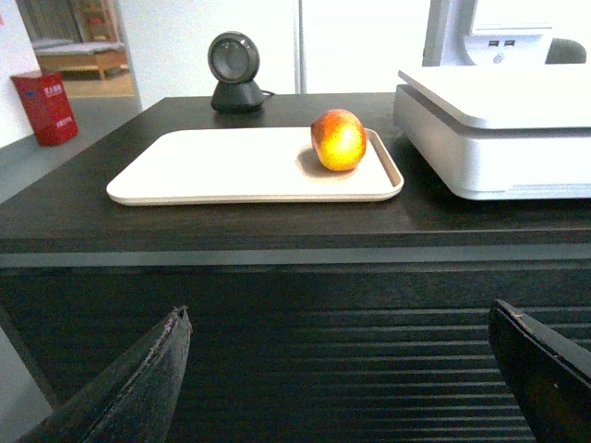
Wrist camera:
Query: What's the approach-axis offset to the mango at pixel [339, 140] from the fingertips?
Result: 325 mm
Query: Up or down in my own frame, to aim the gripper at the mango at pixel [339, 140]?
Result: down
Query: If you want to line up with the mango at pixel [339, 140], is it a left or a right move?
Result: right
